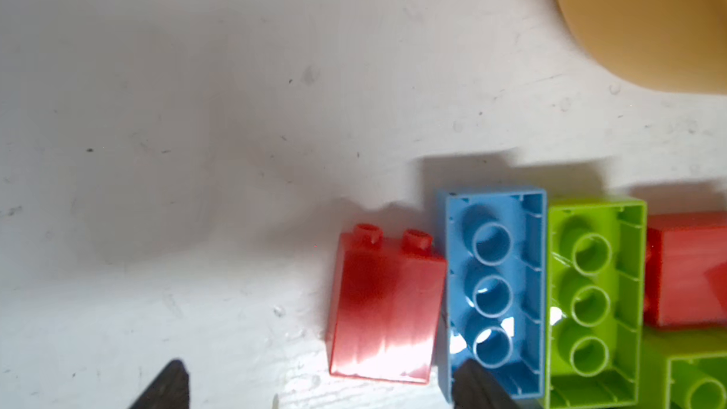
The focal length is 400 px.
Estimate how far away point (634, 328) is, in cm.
12.9
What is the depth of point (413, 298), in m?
0.123
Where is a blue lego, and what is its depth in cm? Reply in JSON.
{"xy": [493, 285], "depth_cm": 13.2}
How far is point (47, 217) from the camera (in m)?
0.127
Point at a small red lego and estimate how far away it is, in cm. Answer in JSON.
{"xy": [384, 309], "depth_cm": 12.3}
